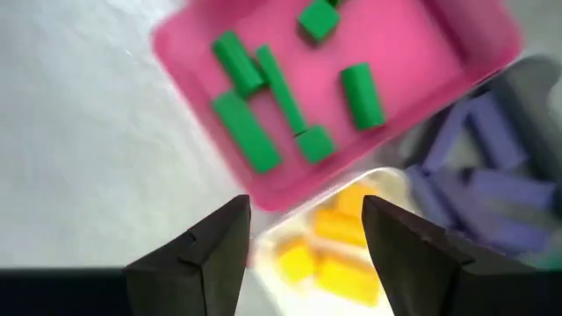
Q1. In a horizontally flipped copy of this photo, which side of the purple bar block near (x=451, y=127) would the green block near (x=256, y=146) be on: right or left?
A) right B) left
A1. A

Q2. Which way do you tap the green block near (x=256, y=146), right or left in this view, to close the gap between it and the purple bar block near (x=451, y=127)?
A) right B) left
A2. A

